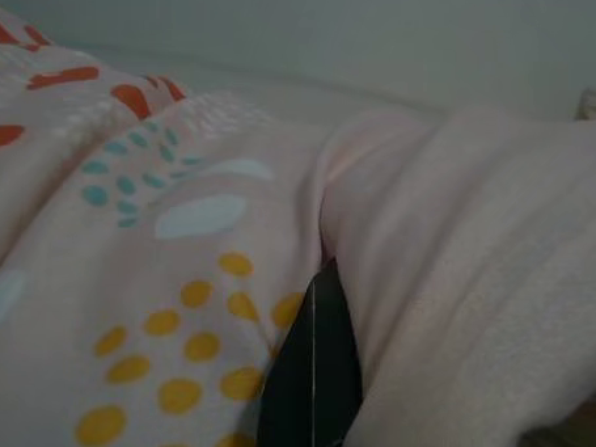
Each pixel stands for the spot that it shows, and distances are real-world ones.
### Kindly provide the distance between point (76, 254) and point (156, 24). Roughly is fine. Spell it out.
thirty-four inches

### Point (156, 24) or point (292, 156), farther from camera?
point (156, 24)

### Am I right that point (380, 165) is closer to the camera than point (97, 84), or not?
yes

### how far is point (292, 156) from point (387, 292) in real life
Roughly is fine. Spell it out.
three inches

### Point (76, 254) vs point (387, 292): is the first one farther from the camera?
yes

